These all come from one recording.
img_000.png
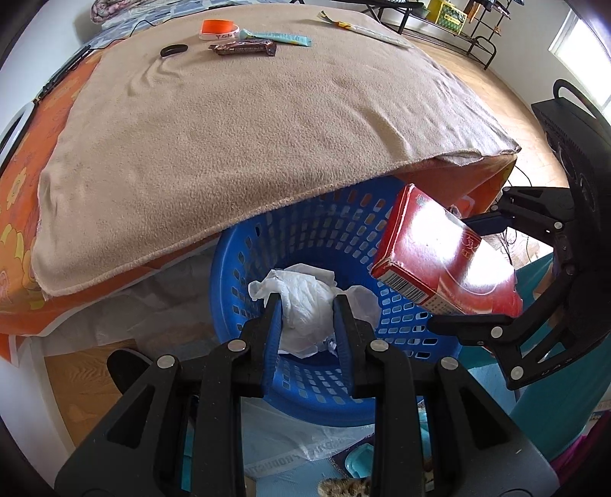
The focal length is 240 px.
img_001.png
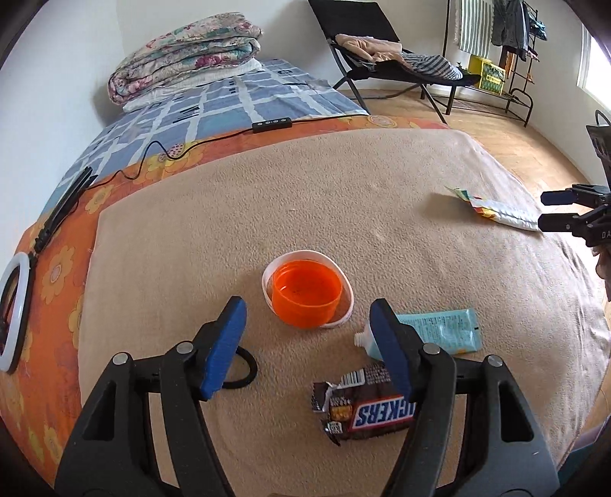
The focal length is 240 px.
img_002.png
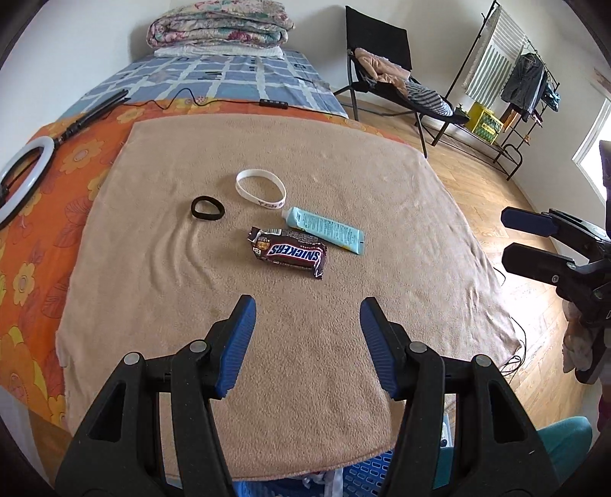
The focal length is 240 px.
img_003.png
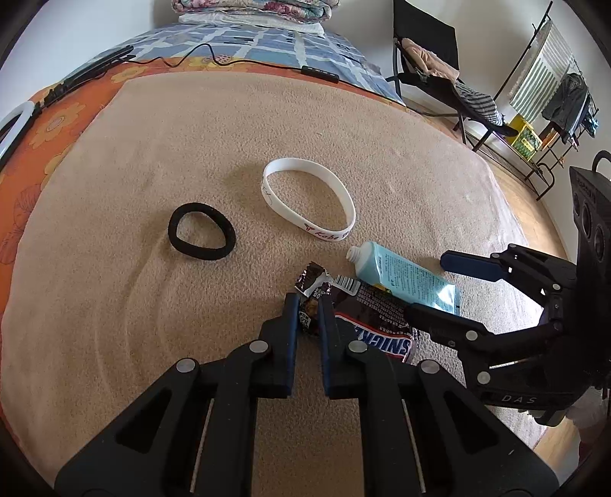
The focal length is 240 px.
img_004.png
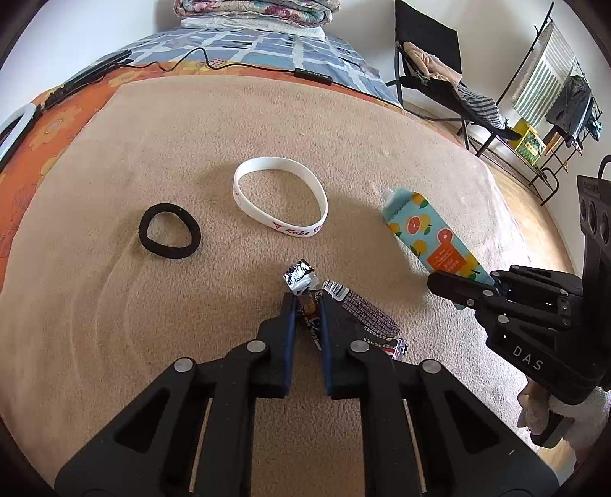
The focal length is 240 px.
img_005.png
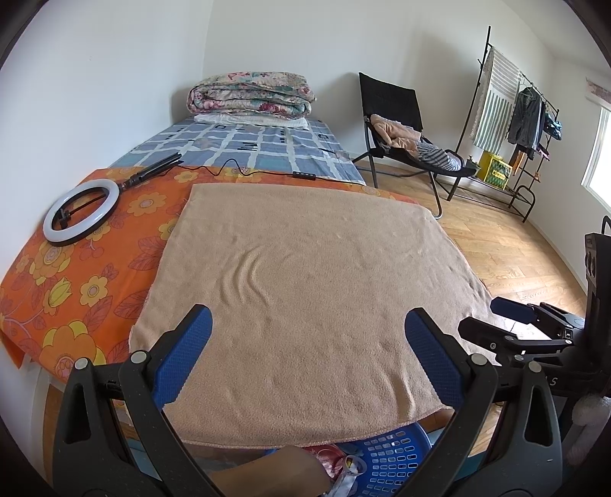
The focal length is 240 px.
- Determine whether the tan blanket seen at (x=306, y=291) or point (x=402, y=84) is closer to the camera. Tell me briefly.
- Looks like the tan blanket seen at (x=306, y=291).
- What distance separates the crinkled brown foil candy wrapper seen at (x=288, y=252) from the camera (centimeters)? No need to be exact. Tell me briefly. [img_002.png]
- Close to 24 centimetres.
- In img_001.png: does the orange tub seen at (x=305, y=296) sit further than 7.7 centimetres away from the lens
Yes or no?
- yes
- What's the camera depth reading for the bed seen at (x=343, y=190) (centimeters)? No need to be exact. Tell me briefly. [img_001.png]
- Maybe 24 centimetres.
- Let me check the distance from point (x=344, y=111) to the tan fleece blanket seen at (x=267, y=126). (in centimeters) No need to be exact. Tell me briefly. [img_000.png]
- Roughly 7 centimetres in a straight line.
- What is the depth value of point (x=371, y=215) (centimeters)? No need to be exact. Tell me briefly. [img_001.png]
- 22 centimetres from the camera.
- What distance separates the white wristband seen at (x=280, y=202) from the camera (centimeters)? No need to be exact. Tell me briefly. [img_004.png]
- The depth is 16 centimetres.
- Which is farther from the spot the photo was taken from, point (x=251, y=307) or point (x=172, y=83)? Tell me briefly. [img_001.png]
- Point (x=172, y=83), it's more distant.
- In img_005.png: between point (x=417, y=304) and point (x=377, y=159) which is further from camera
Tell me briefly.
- That's point (x=377, y=159).
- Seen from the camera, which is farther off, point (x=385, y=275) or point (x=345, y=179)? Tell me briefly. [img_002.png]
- Point (x=345, y=179) lies farther out.
